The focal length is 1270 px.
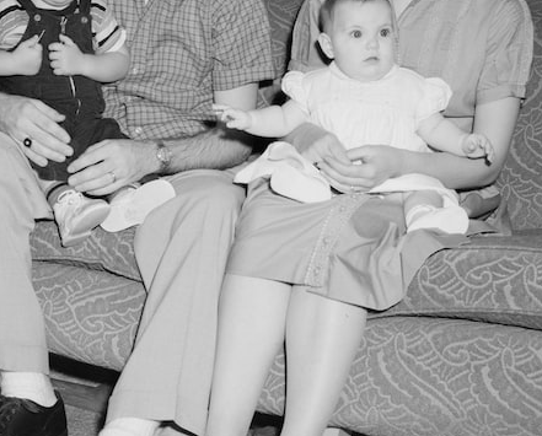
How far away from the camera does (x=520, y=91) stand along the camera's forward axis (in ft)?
6.83

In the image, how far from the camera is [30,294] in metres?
2.02

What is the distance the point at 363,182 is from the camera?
1.94 m

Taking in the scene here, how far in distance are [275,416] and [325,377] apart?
0.34 metres

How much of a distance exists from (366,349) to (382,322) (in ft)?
0.16

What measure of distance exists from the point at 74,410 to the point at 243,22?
79 centimetres

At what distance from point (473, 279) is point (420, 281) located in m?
0.08

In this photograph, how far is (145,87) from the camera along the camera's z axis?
2309mm

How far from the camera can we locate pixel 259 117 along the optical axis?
201cm

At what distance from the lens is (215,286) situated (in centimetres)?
192

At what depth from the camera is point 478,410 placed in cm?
189

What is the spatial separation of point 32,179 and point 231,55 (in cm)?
44

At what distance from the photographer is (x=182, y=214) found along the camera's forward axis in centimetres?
195

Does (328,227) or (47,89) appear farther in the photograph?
(47,89)

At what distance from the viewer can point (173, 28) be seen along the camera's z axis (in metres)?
2.27

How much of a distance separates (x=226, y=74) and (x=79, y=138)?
0.30 meters

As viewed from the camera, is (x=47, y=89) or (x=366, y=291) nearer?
(x=366, y=291)

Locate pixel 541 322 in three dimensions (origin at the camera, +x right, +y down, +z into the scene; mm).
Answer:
(384, 147, 1874)

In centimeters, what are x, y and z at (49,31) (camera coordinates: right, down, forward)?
(-39, -33, 218)

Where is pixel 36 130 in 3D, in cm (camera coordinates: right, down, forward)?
(-39, -14, 209)
